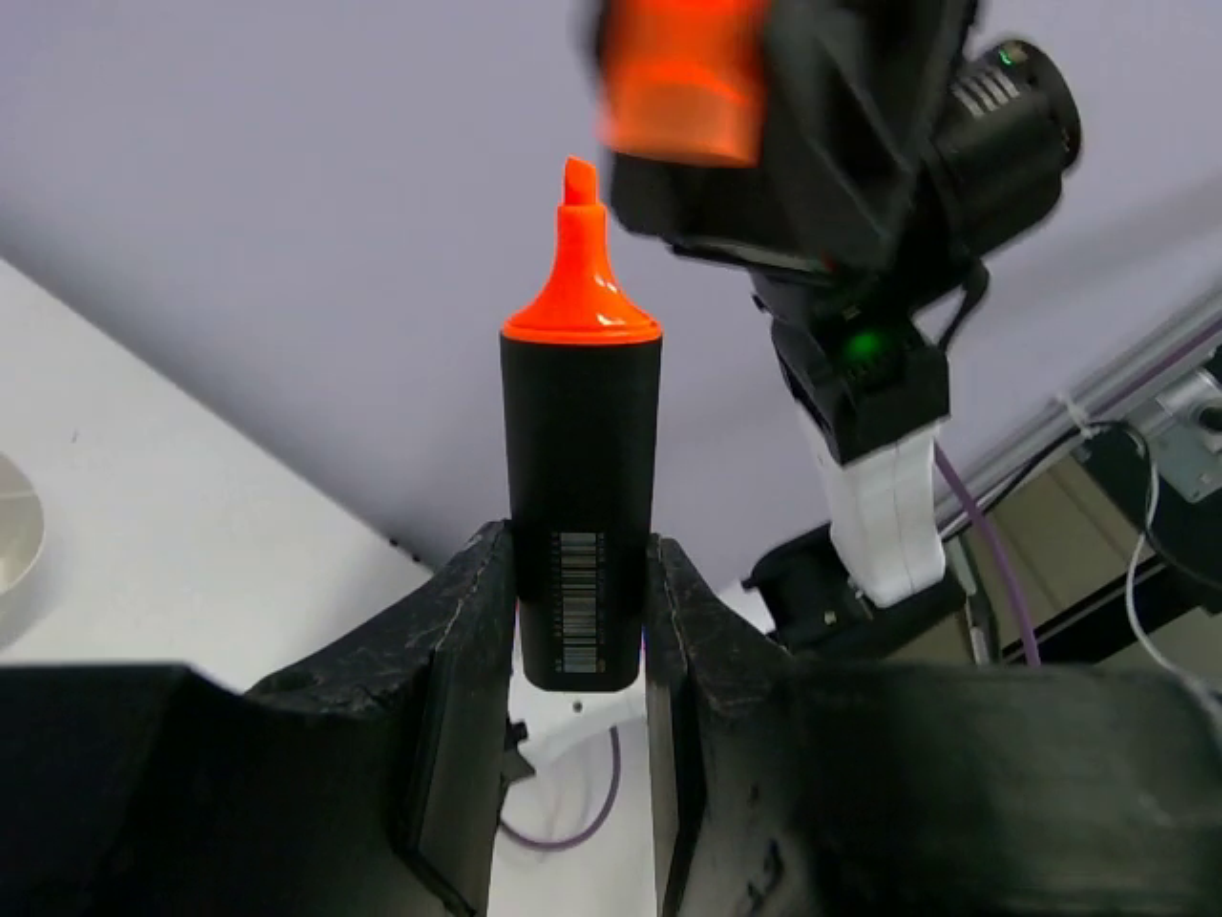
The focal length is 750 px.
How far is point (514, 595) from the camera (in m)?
0.107
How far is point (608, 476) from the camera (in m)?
0.131
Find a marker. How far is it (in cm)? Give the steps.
Location: (579, 352)
Edges: (506, 425), (655, 425)
Size in pixels = 655 - 506 = 149 px
True size ≈ 2.6 cm
Distance from the camera = focal length * true size / size in pixels = 750 * 2.6 / 149 = 13.1 cm
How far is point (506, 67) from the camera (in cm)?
60.8
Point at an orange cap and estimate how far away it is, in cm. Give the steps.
Location: (680, 75)
Edges: (604, 83), (762, 83)
Size in pixels = 762 - 604 = 158 px
True size ≈ 3.0 cm
Distance from the camera = focal length * true size / size in pixels = 750 * 3.0 / 158 = 14.2 cm
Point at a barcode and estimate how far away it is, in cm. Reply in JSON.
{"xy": [579, 545], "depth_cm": 13.5}
